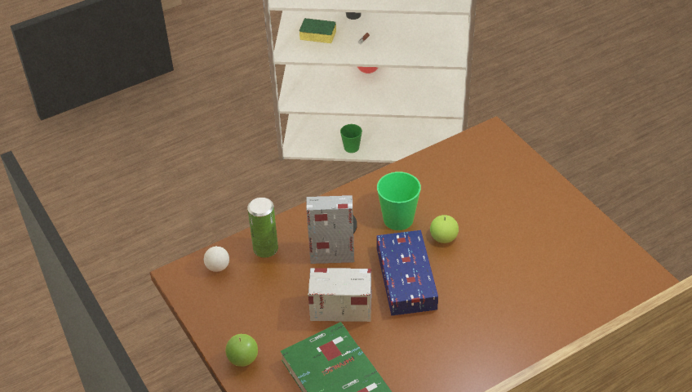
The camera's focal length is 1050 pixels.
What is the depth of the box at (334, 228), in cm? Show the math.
Physical size: about 9.0 cm
Endpoints: (307, 230), (352, 228)
Size in the image = sqrt((352 - 307)^2 + (230 - 228)^2) = 45 px
Distance from the camera = focal length * physical size / size in the image = 1050 * 9.0 / 45 = 210.0 cm
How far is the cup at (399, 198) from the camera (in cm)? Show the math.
Physical size: about 12.3 cm
Endpoints: (399, 171), (399, 229)
Size in the image = 229 - 171 = 58 px
Distance from the camera = focal length * physical size / size in the image = 1050 * 12.3 / 58 = 222.7 cm
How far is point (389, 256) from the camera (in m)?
2.132
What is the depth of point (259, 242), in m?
2.156
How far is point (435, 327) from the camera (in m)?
2.056
